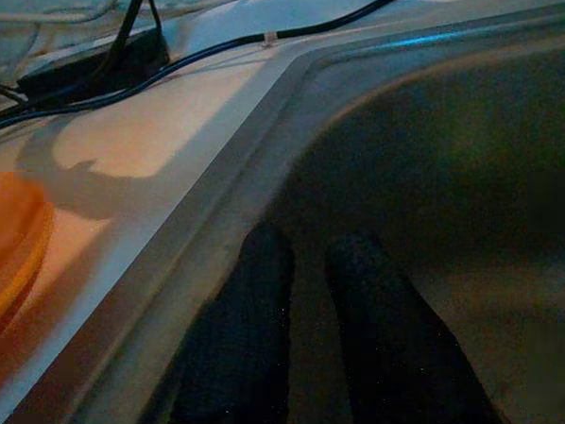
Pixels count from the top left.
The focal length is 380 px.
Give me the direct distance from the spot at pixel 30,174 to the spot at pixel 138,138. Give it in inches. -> 2.7
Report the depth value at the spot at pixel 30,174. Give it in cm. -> 22.8
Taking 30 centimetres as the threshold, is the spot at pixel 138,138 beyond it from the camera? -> Nope
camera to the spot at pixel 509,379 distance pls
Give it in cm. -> 22.2
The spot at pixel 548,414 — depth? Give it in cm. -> 20.3
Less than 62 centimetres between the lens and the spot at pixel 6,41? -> Yep
